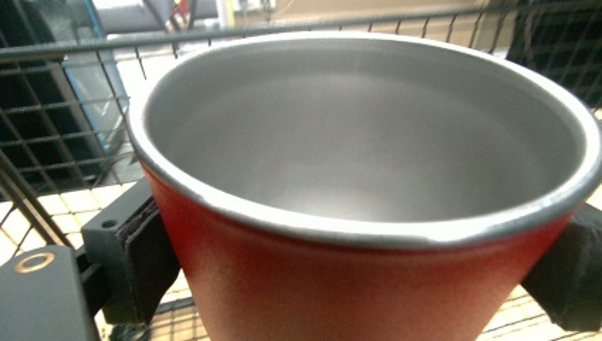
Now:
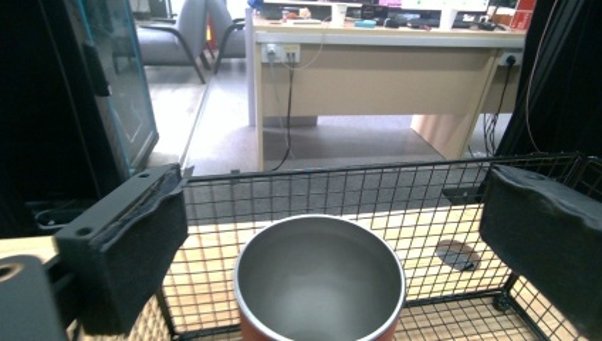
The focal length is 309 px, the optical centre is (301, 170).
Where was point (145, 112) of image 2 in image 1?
[114, 82]
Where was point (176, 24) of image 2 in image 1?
out of view
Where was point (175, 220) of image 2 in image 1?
on the gripper
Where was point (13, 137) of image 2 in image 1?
out of view
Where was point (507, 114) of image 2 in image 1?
[502, 49]
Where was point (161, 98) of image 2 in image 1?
[133, 69]
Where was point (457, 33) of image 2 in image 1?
out of view
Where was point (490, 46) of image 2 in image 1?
out of view
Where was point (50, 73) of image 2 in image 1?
out of view
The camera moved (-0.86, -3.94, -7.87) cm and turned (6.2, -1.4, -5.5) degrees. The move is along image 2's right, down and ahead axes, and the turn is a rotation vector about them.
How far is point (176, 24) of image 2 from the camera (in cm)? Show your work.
Same point in image 1: out of view, so can't triangulate
Depth by eye ≈ 273.4 cm
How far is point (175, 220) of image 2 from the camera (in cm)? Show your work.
Same point in image 1: it moves with the camera, so can't triangulate
Depth by eye ≈ 8.2 cm
